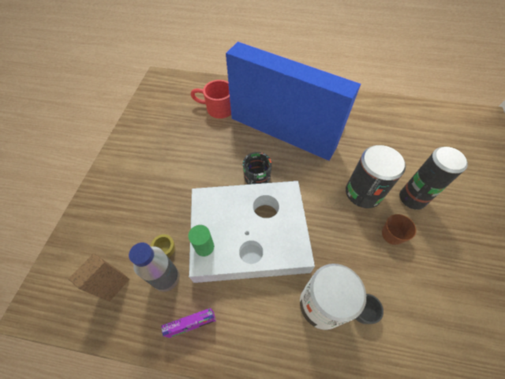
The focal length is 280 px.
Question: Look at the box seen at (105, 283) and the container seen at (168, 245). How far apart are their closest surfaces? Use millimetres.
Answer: 55

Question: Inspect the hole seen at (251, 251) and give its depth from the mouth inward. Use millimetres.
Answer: 20

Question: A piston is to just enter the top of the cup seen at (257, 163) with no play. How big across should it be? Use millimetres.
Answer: 50

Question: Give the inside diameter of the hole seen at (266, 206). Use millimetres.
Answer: 49

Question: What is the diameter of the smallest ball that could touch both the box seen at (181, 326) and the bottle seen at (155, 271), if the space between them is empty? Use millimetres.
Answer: 56

